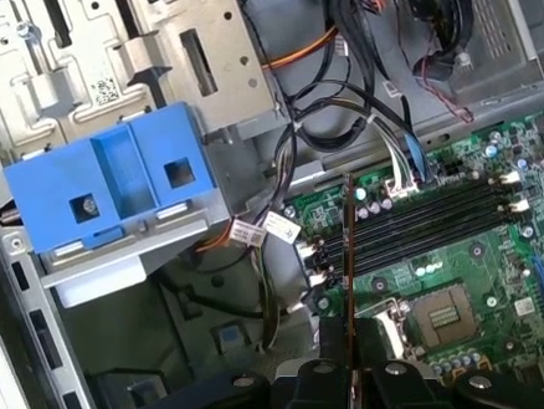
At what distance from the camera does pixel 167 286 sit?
38.1 cm

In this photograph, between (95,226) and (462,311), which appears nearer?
(95,226)

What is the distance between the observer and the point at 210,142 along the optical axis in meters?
0.23

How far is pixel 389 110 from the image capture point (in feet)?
1.00

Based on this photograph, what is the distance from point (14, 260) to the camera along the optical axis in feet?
0.73

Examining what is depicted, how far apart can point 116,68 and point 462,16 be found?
0.18 meters

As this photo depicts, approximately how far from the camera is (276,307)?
364 millimetres

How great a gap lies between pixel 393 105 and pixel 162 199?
0.20m

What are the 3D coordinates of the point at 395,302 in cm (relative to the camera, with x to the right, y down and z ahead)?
(9.0, 7.1, 35.3)

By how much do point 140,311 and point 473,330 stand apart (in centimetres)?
24.0

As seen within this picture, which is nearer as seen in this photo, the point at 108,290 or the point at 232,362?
the point at 108,290

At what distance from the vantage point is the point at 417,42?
0.34 metres

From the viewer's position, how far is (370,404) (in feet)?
0.36

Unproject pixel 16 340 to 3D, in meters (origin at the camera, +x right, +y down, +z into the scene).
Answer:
(-0.109, 0.058, 0.222)

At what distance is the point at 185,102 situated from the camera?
8.28 inches

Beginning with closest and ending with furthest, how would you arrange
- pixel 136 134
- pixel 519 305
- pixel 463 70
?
pixel 136 134, pixel 463 70, pixel 519 305

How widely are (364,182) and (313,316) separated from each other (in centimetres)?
10.6

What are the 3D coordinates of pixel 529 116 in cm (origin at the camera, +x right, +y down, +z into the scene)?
(18.4, -6.3, 33.2)

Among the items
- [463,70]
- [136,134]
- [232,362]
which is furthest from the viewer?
[232,362]

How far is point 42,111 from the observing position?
21.4 cm

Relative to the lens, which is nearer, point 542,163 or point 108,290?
point 108,290

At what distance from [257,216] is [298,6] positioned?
0.16 m

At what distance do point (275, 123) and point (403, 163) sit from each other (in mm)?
85
